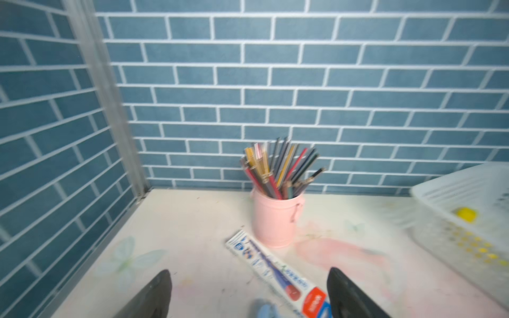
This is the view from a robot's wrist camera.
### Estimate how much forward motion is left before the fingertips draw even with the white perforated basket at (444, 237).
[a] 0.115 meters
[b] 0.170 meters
b

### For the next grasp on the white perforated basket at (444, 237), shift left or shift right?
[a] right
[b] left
a

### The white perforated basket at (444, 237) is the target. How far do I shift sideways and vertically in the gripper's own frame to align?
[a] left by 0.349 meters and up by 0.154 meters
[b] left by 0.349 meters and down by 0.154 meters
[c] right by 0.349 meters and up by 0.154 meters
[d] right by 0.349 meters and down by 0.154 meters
d

